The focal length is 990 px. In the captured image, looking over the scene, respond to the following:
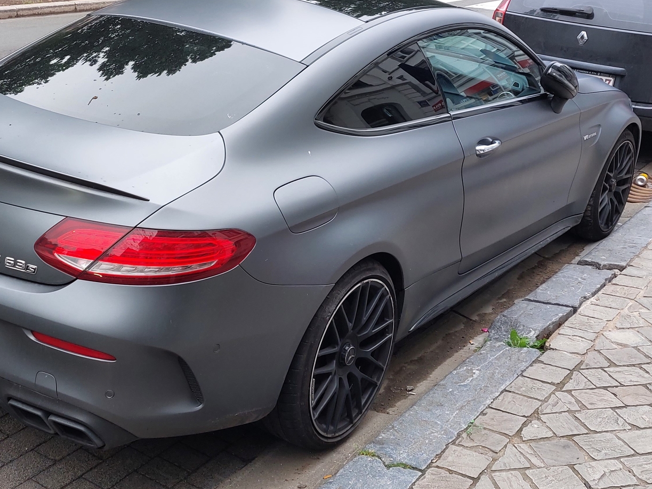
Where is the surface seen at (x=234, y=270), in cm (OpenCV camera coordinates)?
(-27, 8, 293)

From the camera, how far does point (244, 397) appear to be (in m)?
3.14

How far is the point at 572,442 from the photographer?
362 cm

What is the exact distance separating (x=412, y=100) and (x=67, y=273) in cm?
169

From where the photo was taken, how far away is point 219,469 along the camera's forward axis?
3550mm

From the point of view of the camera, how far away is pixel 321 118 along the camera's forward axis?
3.46 m

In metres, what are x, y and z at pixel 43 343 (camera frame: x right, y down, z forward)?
(-0.83, 0.29, 2.89)

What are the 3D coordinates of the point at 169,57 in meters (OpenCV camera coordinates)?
(-0.58, -0.69, 3.63)

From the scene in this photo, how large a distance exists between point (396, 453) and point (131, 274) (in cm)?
123

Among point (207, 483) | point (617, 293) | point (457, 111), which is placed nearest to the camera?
point (207, 483)

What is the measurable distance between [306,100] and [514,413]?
1.41 metres

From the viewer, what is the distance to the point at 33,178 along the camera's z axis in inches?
116

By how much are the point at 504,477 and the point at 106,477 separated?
1347 millimetres

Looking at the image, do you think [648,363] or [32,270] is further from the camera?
[648,363]

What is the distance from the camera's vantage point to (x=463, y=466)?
3.43m

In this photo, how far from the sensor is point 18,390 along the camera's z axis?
297 cm

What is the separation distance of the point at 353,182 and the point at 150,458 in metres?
1.23

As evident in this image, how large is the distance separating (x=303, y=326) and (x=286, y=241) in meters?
0.32

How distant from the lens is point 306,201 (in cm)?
319

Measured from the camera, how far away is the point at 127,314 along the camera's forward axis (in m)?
2.80

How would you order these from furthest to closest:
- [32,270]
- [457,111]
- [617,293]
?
1. [617,293]
2. [457,111]
3. [32,270]

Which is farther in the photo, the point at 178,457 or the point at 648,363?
the point at 648,363

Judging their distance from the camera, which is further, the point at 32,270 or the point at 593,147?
the point at 593,147
